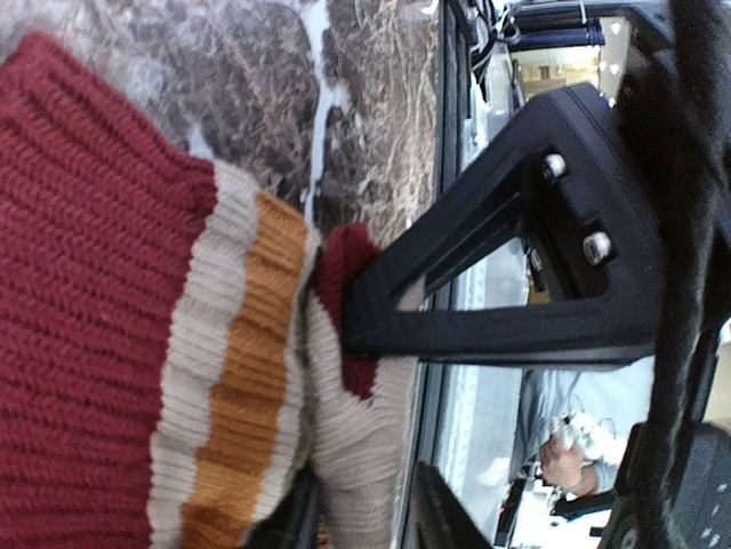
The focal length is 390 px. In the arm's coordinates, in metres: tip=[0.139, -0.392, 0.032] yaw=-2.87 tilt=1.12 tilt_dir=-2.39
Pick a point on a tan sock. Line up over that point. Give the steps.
Tan sock: at (103, 286)
Spot straight below the gripper: (364, 480)
Error right in the picture ≈ -0.056 m
Error up in the picture ≈ 0.051 m
Picture right, in the arm's axes = (cos(yaw), sin(yaw)) = (cos(-2.87), sin(-2.87)) = (-0.963, -0.268)
Picture up, in the arm's axes = (-sin(yaw), cos(yaw)) = (0.268, -0.963)
Move = error right · picture right + error up · picture up = -0.056 · (-0.963, -0.268) + 0.051 · (0.268, -0.963) = (0.068, -0.034) m
Goal = tip + move = (0.139, -0.392) + (0.068, -0.034) = (0.207, -0.426) m
Distance to move = √(0.068² + (-0.034)²) = 0.076 m
Lined up before moving (within 0.02 m)? 0.076 ≥ 0.02, so no
